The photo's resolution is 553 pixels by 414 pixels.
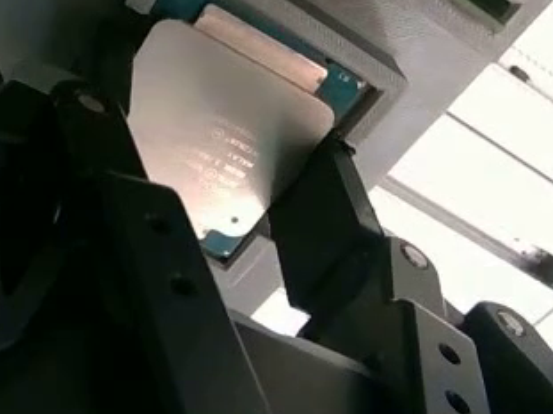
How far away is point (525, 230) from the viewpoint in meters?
0.196

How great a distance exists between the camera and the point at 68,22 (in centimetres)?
14.2

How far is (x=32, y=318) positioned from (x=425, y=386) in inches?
1.96

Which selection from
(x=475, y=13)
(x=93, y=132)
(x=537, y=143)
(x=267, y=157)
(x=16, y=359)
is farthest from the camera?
(x=537, y=143)

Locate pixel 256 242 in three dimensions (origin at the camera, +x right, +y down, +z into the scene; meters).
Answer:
(-0.005, 0.008, 0.161)

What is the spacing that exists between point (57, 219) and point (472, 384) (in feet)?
0.190

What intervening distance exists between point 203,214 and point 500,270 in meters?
0.093

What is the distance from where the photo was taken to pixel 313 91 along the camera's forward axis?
0.467 ft

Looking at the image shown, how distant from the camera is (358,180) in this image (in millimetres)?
142

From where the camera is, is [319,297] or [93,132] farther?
[319,297]

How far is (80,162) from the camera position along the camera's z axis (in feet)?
0.304

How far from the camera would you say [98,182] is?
0.288 feet

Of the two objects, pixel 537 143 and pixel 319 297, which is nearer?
pixel 319 297

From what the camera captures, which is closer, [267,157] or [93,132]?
[93,132]

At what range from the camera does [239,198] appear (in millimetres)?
150

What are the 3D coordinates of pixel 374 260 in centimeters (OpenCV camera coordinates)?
(1.6, 0.9, 12.2)

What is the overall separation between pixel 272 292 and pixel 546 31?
9.1cm

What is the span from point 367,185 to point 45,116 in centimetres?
8.9

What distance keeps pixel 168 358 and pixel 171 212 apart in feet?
0.085

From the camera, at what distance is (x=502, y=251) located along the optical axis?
0.653 ft

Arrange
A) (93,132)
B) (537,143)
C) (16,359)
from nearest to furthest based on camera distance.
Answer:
(16,359) < (93,132) < (537,143)

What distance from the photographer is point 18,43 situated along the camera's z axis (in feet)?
0.468

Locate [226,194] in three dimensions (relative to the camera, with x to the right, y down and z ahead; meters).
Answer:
(-0.011, -0.003, 0.149)
